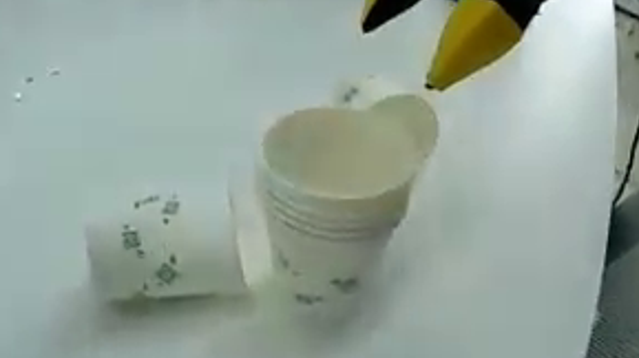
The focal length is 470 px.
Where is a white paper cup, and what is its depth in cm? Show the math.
Position in the image: (169, 246)
Opposite edges: (161, 193), (167, 297)
Apparent size = sqrt((167 - 161)^2 + (297 - 193)^2) = 104 px
Actual size: about 5.8 cm
Distance = focal length * actual size / apparent size = 470 * 5.8 / 104 = 26.2 cm
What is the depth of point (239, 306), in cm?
27.4
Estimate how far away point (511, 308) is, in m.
0.284
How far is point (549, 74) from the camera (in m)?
0.582
